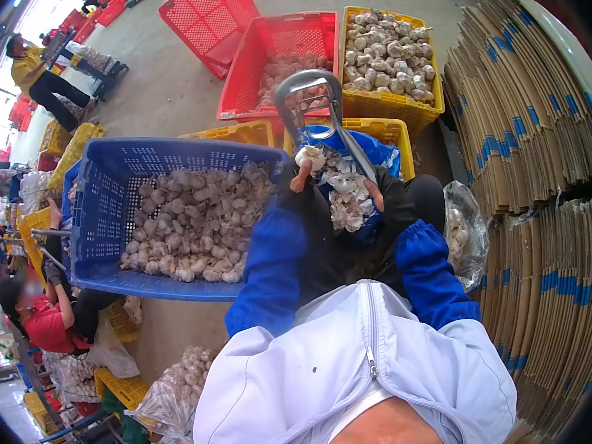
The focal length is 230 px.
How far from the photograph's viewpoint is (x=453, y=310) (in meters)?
0.30

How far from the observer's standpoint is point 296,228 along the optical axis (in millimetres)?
413

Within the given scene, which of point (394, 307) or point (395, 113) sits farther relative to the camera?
point (395, 113)

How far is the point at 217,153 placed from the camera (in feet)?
1.91

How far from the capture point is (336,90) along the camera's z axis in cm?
38.4

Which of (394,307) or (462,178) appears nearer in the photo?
(394,307)

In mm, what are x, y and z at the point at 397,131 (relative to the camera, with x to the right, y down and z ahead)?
(326, -287, 635)

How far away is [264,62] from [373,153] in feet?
2.80

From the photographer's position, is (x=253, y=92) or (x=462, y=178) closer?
(x=462, y=178)

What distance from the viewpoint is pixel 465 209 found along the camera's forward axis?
50.7cm

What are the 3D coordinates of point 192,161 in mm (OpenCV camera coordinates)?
(-316, -186, 632)

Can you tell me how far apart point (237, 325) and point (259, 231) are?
172 millimetres

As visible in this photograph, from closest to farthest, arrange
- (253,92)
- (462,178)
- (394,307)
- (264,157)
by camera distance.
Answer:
(394,307)
(264,157)
(462,178)
(253,92)

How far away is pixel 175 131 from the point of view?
1.10 m

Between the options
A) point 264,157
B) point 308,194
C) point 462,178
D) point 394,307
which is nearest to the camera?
point 394,307

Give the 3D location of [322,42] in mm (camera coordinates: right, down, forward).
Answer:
(139, -870, 843)

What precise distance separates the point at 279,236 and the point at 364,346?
0.759 feet

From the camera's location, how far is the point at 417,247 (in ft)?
1.16

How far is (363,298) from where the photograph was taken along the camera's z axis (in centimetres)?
29.2

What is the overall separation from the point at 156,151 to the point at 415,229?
656 mm

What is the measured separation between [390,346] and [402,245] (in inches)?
8.22

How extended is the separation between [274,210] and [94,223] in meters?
0.51

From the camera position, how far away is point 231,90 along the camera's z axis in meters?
0.75
